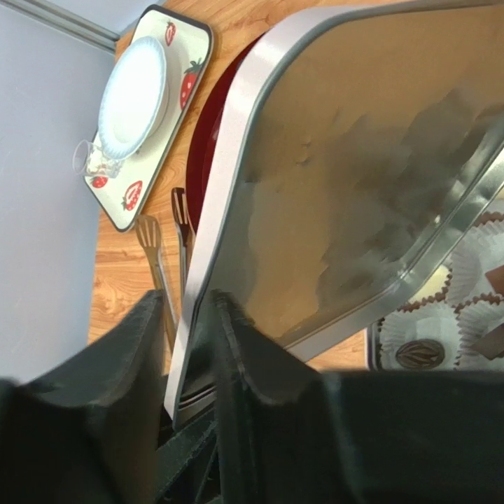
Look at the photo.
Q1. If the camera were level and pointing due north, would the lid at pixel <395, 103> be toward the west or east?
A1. East.

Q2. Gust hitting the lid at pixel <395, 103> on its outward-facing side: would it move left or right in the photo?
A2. Left.

